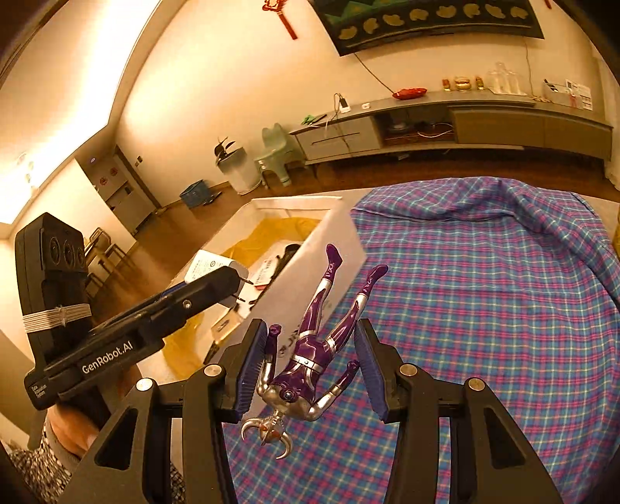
### With the surface at (341, 284) as zero, what's the depth of the surface at (433, 157) (centimeters)?
102.1 cm

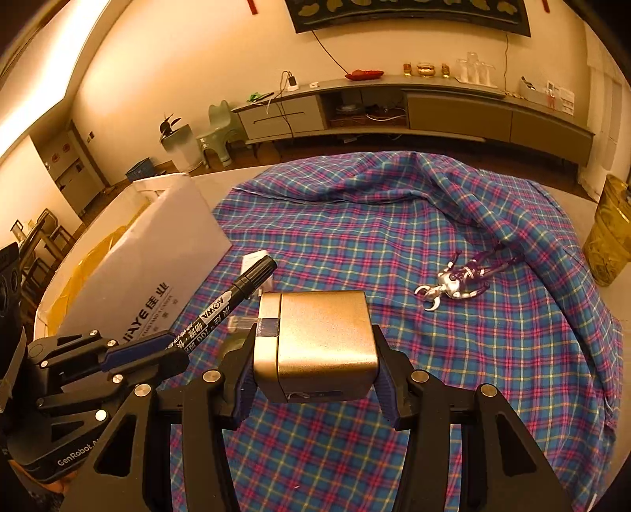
### With the surface at (209, 251) as zero, what's the depth of the surface at (372, 125) (centimeters)?
91.4 cm

